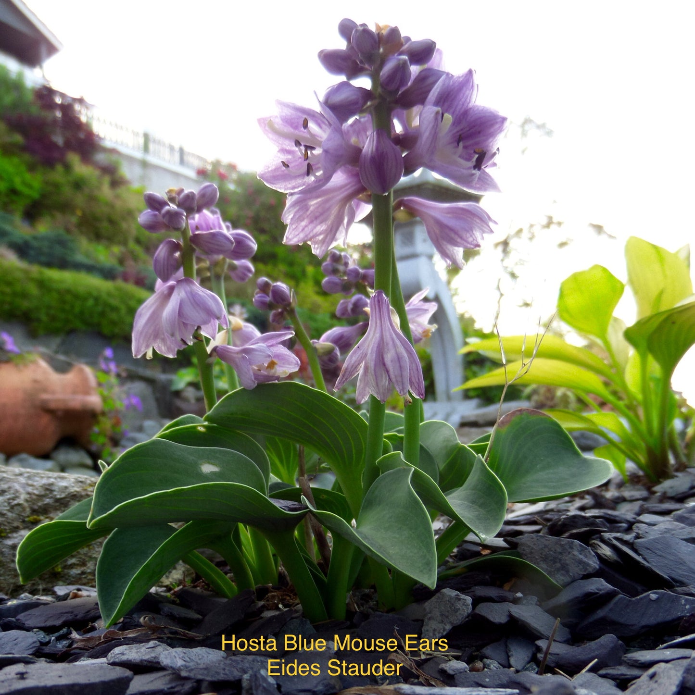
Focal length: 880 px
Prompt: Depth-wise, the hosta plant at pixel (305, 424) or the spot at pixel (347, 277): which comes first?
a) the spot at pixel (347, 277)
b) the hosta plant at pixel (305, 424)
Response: b

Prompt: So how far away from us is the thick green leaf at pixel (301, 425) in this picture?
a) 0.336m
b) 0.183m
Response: a

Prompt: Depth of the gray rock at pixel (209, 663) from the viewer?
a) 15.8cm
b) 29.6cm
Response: b

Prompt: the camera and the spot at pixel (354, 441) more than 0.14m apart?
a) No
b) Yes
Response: b

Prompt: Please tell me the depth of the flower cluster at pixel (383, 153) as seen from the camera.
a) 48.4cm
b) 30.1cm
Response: b

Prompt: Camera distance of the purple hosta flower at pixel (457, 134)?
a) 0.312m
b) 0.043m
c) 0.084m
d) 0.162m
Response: a

